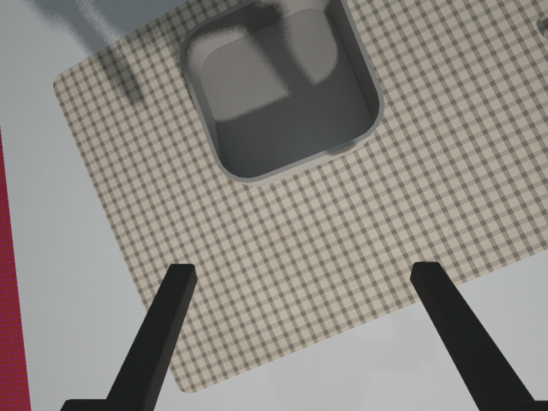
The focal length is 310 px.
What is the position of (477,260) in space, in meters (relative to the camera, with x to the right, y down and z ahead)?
(0.139, 0.038, 0.215)

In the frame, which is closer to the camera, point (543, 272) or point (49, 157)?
point (543, 272)

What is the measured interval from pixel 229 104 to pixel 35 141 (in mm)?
170

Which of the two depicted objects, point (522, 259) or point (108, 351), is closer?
point (522, 259)

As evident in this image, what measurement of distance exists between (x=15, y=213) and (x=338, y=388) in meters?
0.30

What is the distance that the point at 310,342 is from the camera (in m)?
0.23

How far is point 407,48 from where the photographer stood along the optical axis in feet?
0.73

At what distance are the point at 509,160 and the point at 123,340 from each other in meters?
0.31

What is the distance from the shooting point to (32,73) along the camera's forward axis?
0.872ft

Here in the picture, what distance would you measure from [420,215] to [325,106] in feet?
0.34

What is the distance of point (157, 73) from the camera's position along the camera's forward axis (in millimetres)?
250

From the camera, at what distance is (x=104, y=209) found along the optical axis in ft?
0.83

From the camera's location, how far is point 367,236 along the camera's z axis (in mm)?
226

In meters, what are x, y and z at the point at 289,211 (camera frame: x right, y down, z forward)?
(0.012, 0.005, 0.234)

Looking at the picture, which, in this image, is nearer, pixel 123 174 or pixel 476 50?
pixel 476 50

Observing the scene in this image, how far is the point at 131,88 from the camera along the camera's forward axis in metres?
0.25

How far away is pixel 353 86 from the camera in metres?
0.23
